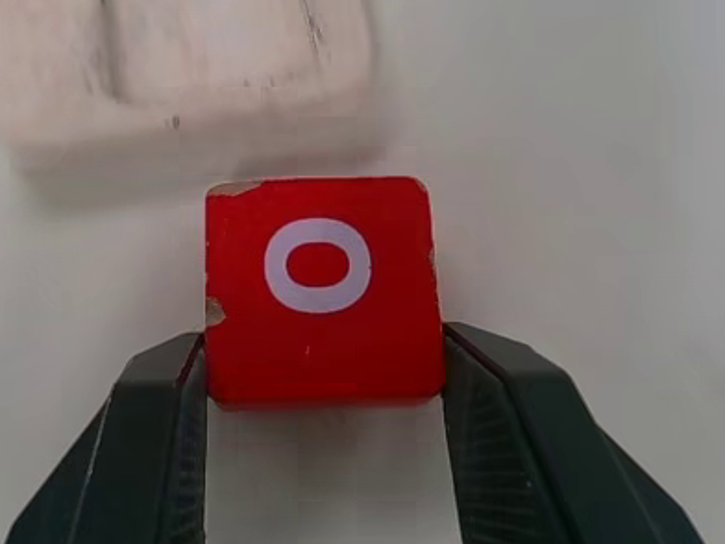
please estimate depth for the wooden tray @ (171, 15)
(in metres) ~0.112 m
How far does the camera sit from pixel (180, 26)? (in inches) ~4.4 in
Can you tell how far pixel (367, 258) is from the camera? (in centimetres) ~9.8 cm
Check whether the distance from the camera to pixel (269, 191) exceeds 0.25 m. no
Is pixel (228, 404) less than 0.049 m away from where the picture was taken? no
